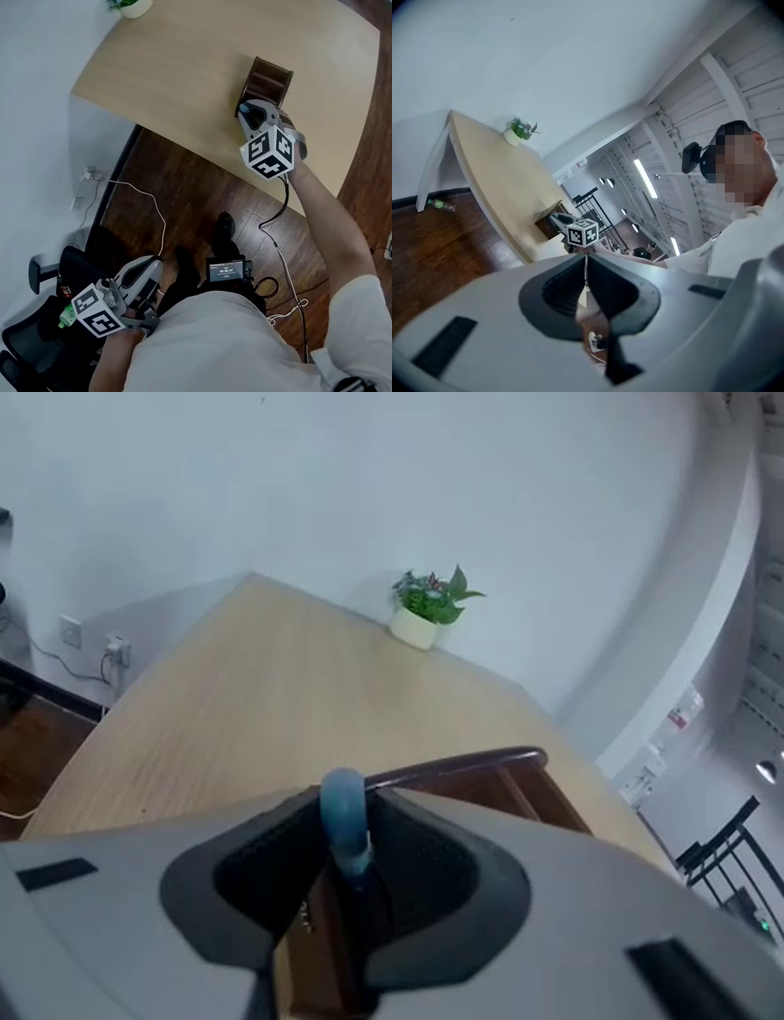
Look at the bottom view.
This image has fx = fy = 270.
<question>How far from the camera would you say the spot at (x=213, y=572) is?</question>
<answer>52.4 cm</answer>
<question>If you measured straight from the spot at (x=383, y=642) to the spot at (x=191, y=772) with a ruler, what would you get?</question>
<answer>49.5 cm</answer>
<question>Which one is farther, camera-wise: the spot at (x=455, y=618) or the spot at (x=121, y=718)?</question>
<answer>the spot at (x=455, y=618)</answer>
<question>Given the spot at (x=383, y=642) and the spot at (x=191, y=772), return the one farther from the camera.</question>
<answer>the spot at (x=383, y=642)</answer>
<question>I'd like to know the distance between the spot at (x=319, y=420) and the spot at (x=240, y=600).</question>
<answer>45.4 cm</answer>
